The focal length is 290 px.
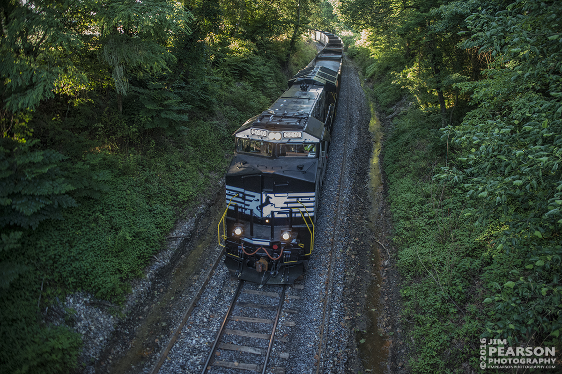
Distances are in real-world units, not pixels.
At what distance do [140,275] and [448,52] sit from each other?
1513 centimetres

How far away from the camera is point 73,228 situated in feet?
24.9

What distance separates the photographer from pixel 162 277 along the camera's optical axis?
869 cm

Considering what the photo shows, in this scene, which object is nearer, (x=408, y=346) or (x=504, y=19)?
(x=504, y=19)

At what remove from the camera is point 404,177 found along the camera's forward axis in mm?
13008

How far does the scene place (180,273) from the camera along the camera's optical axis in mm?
9016

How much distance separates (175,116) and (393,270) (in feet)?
30.7

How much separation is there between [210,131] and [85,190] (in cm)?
696

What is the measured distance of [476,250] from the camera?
7.95 meters

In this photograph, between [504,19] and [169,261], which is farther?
[169,261]

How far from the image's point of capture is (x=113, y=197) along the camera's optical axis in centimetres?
877

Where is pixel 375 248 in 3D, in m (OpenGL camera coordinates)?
(3.46, -2.25, -10.63)

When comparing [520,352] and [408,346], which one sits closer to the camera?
[520,352]

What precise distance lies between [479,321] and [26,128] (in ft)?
38.9

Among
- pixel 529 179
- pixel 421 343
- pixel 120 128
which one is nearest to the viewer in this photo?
pixel 529 179

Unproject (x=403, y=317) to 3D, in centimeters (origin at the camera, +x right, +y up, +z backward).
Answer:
(325, -346, -768)

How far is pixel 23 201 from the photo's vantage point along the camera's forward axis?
6.55 meters

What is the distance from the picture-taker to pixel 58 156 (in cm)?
720

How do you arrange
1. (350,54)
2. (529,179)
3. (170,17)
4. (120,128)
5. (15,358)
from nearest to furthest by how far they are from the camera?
(529,179) → (15,358) → (170,17) → (120,128) → (350,54)

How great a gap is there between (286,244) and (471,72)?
1123cm

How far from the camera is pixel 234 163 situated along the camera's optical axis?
329 inches

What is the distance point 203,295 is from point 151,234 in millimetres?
2570

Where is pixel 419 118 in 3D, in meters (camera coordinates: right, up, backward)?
(7.63, 3.76, -15.93)
